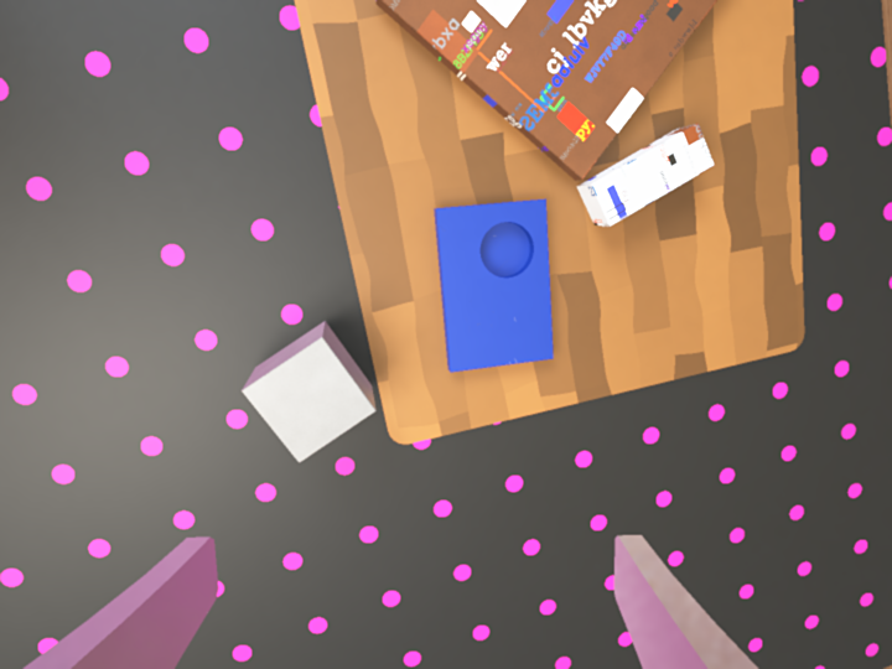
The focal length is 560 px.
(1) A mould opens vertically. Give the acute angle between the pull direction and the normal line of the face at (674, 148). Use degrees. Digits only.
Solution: 1
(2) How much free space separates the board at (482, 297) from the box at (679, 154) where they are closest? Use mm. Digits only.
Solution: 27
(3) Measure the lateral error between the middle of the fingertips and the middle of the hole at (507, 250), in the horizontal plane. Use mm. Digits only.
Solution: 110
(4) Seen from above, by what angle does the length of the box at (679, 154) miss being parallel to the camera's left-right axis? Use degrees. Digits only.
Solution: 29
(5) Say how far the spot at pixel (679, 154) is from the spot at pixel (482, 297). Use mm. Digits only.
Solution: 163
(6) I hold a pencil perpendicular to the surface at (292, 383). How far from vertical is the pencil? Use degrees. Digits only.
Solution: 0
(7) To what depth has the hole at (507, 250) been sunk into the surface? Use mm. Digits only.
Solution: 9
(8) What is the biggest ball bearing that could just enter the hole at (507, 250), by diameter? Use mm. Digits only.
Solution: 38
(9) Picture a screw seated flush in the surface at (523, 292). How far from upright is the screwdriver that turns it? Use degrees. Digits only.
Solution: 0
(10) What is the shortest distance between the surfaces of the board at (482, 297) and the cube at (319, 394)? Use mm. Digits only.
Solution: 55
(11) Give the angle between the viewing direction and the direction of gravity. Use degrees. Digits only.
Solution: 15
